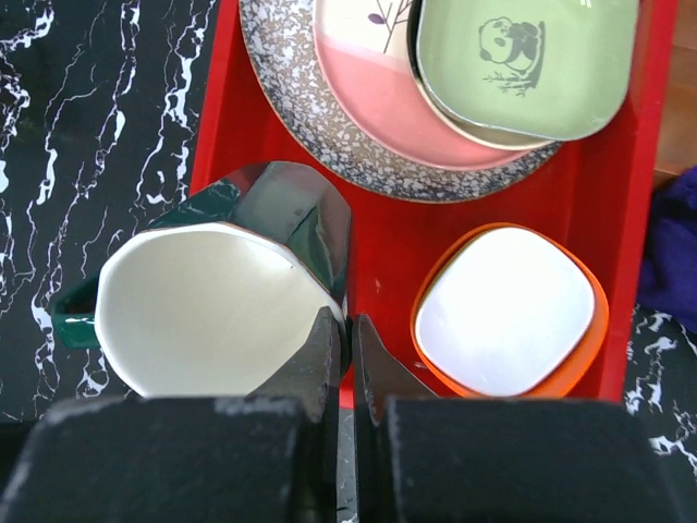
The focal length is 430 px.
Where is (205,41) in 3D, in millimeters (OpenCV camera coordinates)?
(-132, -200, 377)

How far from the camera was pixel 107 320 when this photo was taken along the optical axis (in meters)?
0.132

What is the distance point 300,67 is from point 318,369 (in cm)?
27.4

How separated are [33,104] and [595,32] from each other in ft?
1.574

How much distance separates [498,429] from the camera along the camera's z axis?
0.033 meters

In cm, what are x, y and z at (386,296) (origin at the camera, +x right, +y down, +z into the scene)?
(2.7, 2.5, 34.7)

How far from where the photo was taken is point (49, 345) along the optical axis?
1.256 feet

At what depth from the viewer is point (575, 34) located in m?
0.305

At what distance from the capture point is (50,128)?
0.390 m

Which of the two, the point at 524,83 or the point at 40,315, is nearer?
the point at 524,83

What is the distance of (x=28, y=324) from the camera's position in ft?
1.266

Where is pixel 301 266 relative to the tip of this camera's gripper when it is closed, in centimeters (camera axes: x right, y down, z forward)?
(-1.3, -1.9, -3.0)

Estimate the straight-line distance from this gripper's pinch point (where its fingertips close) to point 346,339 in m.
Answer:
0.038

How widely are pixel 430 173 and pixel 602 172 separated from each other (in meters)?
0.118

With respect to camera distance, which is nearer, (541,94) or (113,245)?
(541,94)

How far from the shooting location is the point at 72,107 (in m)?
0.389

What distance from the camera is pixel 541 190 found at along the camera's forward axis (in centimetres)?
33.5

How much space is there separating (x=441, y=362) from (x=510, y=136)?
0.161 metres

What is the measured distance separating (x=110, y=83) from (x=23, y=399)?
0.299m

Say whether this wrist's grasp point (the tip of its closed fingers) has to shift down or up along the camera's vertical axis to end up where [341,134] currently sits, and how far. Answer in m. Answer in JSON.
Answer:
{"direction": "up", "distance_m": 0.115}

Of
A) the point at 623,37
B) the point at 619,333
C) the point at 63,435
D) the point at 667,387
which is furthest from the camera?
the point at 667,387

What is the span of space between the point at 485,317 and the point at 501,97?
0.160 m

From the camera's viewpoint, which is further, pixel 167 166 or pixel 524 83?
pixel 167 166

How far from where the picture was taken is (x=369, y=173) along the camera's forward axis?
30.7cm

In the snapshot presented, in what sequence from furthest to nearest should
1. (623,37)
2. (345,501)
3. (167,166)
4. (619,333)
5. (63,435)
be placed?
(167,166)
(623,37)
(619,333)
(345,501)
(63,435)

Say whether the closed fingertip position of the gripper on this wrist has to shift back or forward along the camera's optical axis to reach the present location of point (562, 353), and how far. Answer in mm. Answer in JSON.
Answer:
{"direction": "forward", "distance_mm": 124}

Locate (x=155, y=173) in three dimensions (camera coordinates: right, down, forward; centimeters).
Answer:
(-17.6, -8.2, 37.7)
